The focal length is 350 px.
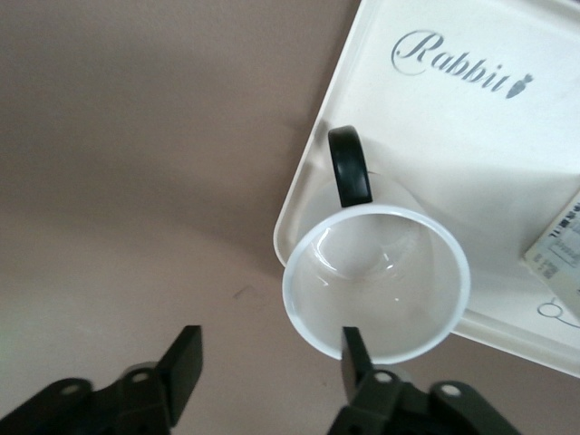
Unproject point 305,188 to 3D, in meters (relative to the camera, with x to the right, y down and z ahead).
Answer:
(0.009, -0.024, 0.249)

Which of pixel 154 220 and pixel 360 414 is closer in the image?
pixel 360 414

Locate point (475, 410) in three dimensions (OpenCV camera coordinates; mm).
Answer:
(50, 52, 96)

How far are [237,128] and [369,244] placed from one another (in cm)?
12.7

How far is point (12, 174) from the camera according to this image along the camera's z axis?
0.27 metres

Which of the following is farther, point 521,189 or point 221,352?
point 221,352

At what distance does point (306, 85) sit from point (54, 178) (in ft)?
0.67

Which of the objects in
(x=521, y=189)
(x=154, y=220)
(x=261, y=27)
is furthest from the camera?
(x=154, y=220)

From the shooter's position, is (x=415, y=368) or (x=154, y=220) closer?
(x=154, y=220)

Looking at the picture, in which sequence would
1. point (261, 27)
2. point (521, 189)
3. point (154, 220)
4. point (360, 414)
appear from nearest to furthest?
point (360, 414)
point (261, 27)
point (521, 189)
point (154, 220)

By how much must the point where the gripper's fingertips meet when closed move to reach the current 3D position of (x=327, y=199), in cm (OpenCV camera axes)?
(3.2, -7.6, 5.6)

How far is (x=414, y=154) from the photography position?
0.782 feet

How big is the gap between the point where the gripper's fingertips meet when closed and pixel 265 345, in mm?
155

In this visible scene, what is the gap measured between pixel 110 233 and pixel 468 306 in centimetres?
29.3

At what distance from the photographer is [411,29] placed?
0.21 metres

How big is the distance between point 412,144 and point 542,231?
11.7 cm

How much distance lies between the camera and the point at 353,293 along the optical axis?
0.26m

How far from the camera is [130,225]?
0.911ft

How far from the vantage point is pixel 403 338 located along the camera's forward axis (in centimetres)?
20.1

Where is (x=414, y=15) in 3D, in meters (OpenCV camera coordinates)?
(0.073, -0.123, 0.208)

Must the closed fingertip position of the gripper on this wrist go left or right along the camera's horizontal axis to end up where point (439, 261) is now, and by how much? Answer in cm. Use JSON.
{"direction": "right", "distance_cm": 9.7}

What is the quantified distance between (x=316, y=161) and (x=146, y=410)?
0.18 m

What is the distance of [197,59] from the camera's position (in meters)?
0.23

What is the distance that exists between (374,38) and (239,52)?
0.09m

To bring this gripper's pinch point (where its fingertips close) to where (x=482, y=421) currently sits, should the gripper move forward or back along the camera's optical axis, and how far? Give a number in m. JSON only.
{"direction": "back", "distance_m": 0.073}

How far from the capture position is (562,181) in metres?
0.24

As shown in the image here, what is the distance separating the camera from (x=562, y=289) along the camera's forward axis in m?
0.22
